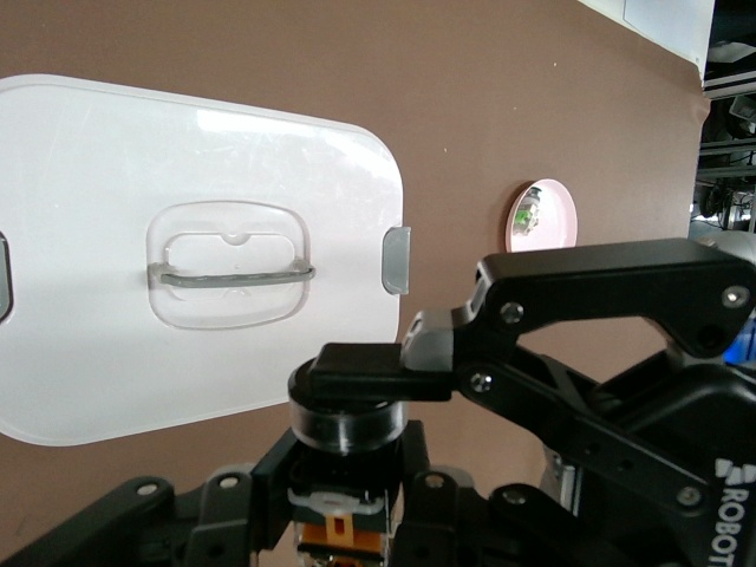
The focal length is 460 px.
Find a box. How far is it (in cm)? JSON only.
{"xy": [106, 318], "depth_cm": 30.7}
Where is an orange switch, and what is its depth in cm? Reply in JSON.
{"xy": [340, 533], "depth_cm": 12.7}
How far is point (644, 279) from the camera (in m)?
0.104
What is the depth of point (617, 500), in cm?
12.0
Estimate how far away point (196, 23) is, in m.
0.450
